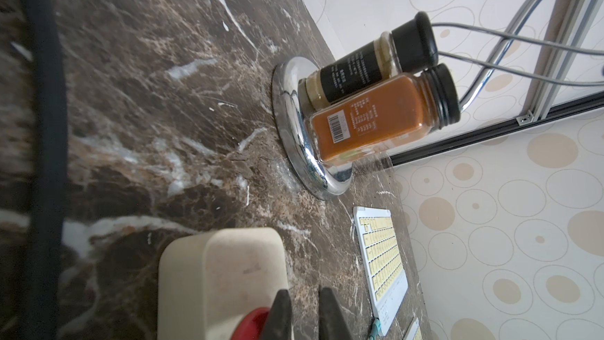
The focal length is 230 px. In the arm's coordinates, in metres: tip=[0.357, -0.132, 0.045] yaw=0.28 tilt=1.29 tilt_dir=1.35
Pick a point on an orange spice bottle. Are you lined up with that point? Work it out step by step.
Orange spice bottle: at (390, 115)
Going straight down, the gripper lands at: (226, 303)
Gap right in the picture ≈ 0.052 m
Gap up in the picture ≈ 0.112 m
Picture right, in the arm's axes = (cos(yaw), sin(yaw)) = (cos(0.28), sin(0.28)) = (0.961, 0.276)
Picture up, in the arm's axes = (-sin(yaw), cos(yaw)) = (-0.276, 0.961)
Move = gap right × picture right + gap up × picture up = 0.052 × (0.961, 0.276) + 0.112 × (-0.276, 0.961) = (0.019, 0.122) m
Goal = tip + move = (0.357, -0.132) + (0.019, 0.122) = (0.376, -0.010) m
Length of the move = √(0.019² + 0.122²) = 0.123 m
Lined up (within 0.02 m)? 0.123 ≥ 0.02, so no
